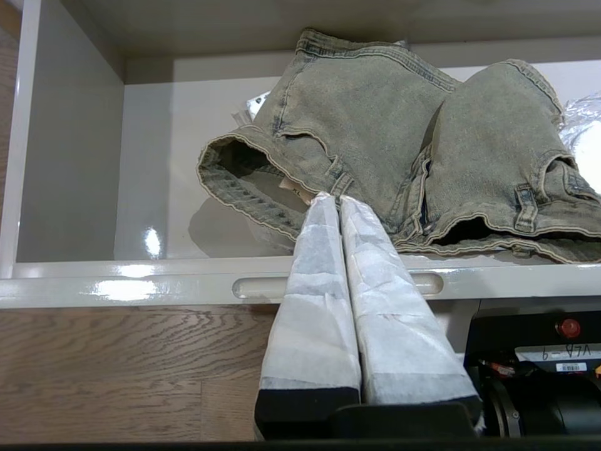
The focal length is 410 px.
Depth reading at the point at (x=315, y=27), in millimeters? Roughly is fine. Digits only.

459

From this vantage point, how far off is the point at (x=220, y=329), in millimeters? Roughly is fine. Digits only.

461

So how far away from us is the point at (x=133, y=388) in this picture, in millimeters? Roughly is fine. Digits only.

452

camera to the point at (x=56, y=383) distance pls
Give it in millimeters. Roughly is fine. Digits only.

459

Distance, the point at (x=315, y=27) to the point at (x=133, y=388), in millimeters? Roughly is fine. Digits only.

455

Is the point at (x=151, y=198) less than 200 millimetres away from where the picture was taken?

Nope.

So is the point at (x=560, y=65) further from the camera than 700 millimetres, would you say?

Nope.

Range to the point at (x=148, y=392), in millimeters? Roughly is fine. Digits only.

450

